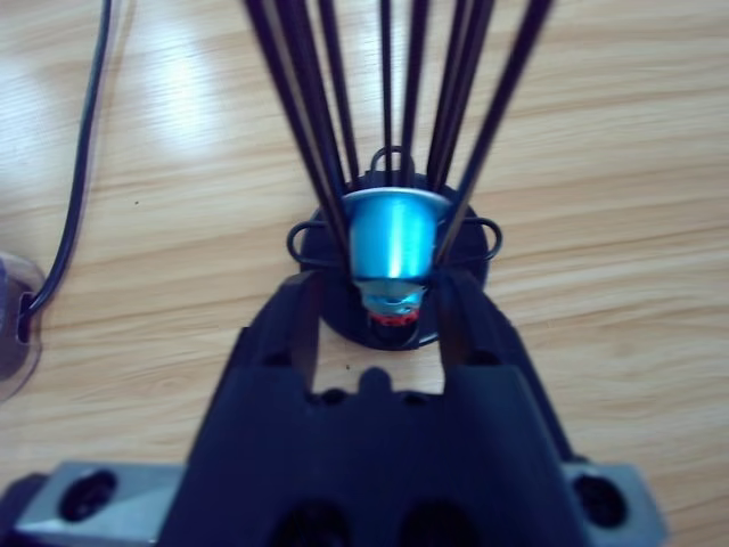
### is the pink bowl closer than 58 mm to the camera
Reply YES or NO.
not visible

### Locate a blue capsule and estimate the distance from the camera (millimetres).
(392,235), 91 mm

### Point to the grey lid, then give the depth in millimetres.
can't see any grey lid

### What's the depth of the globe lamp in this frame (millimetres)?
no globe lamp in this image

